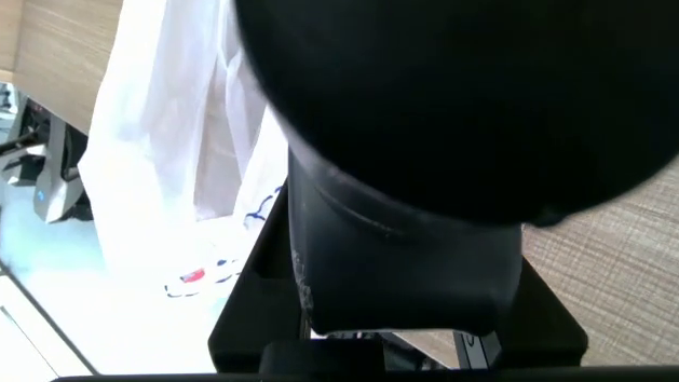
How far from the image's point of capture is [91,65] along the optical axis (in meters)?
0.439

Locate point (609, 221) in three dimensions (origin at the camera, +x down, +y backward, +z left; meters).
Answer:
(0.017, -0.189, -0.146)

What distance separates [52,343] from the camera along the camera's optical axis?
164.0 cm

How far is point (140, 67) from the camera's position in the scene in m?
0.290

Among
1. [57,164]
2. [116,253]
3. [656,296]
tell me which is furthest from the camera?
[57,164]

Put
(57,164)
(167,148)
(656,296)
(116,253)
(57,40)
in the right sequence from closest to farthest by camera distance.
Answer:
(656,296), (116,253), (167,148), (57,40), (57,164)

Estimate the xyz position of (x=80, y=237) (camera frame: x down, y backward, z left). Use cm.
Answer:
(22.0, -163.4, 121.2)

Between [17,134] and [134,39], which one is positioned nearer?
[134,39]

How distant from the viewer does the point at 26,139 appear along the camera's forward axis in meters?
1.404

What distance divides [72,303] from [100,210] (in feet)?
5.977

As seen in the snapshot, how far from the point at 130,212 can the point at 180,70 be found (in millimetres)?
127

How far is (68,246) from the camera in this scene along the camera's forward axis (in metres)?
1.677

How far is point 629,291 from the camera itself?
0.184 metres

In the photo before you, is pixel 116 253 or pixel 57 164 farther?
pixel 57 164

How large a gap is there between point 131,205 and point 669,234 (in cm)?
35.5

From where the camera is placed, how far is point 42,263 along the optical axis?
177.9 centimetres

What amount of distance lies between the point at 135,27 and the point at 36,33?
0.379 m

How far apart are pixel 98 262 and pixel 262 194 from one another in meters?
1.754

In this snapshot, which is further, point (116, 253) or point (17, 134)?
point (17, 134)

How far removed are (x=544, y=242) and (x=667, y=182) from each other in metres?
0.064

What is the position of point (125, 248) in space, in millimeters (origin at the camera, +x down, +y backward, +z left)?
(42, -254, 155)

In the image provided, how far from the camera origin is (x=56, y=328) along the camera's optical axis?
1685mm

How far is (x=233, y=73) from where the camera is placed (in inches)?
11.86
